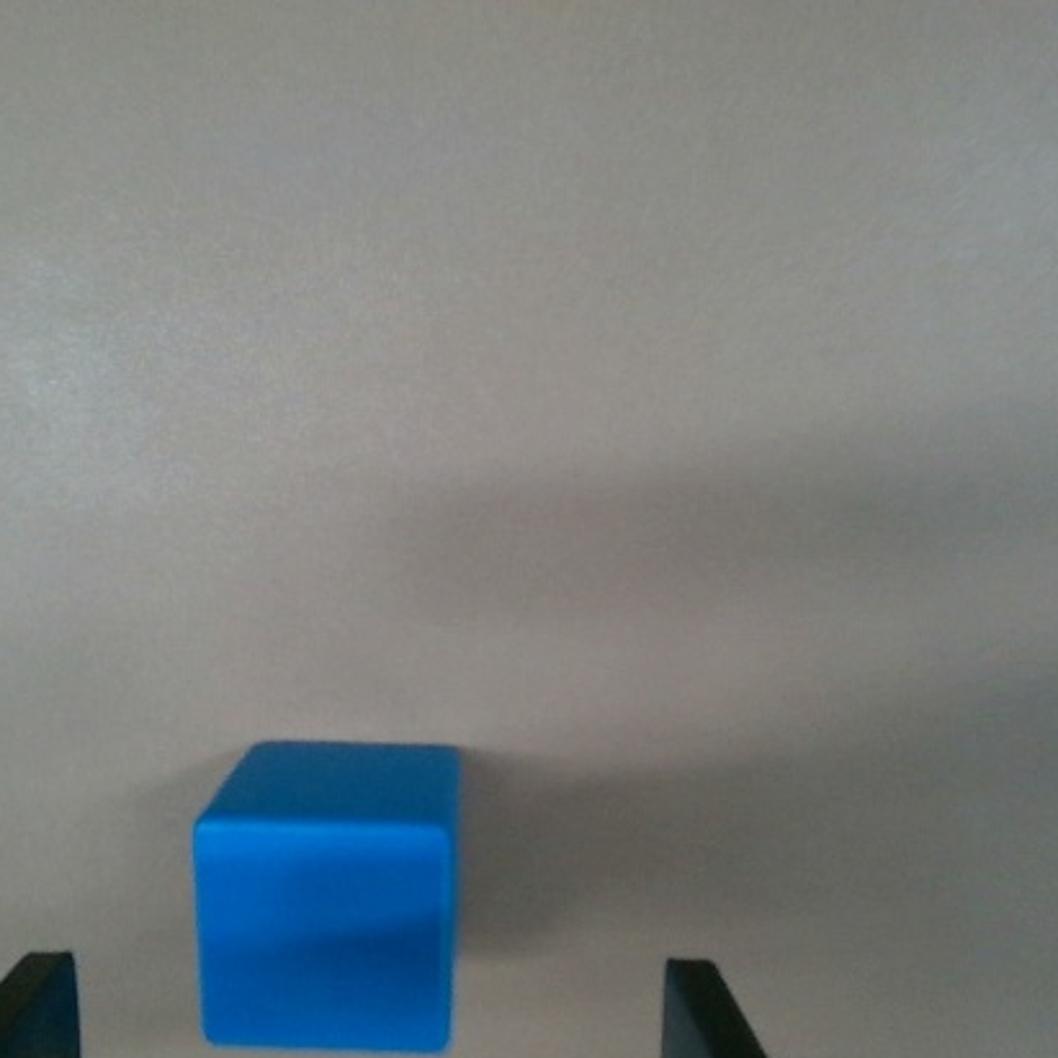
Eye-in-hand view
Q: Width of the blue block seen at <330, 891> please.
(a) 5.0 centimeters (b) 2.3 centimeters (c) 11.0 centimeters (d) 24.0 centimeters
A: a
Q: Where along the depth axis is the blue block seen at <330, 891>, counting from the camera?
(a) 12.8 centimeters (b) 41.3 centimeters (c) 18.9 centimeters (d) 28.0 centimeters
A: c
